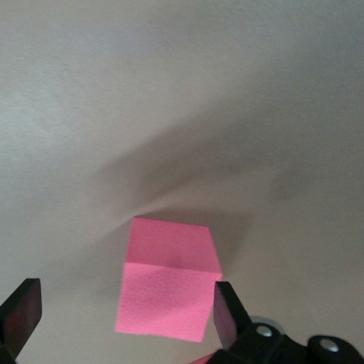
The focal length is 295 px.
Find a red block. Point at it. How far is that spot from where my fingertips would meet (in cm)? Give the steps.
Where the fingertips would meet: at (128, 296), depth ≈ 16.4 cm
Red block: at (167, 289), depth ≈ 18.7 cm
Forward = object depth − fingertip depth = 18.7 − 16.4 = 2.3 cm
Right of the fingertips ≈ 2.3 cm
Down from the fingertips ≈ 0.4 cm
Distance = √(forward² + right² + down²) = √(2.3² + 2.3² + 0.4²) = 3.3 cm
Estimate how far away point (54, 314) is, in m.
0.277
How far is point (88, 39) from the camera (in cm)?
18.7
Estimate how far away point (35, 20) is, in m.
0.183
